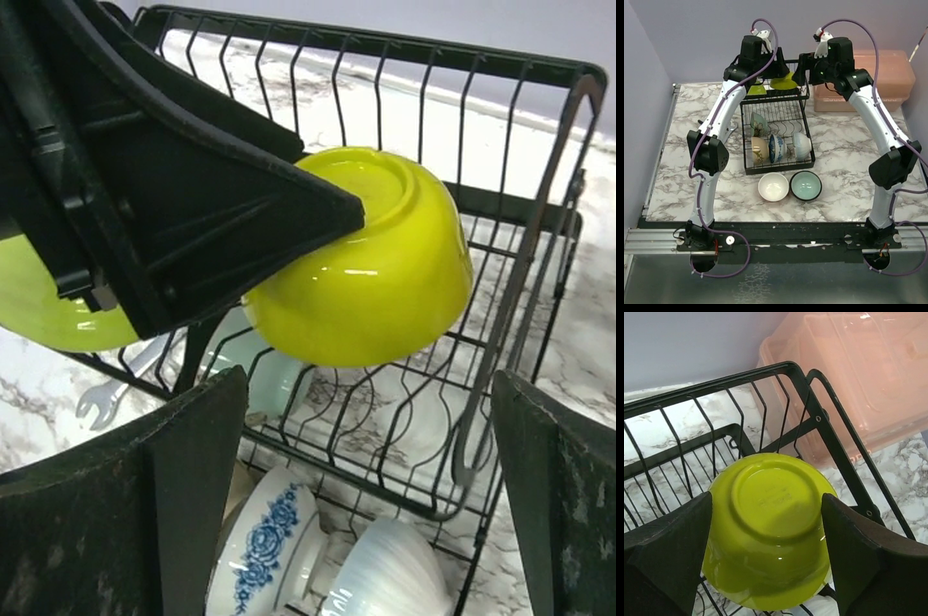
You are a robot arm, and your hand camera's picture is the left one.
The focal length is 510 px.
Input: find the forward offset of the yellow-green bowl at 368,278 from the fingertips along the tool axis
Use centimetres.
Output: approximately 5.5 centimetres
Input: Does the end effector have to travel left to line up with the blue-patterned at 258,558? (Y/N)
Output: Y
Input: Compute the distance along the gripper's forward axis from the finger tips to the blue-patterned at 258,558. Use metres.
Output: approximately 0.013 metres
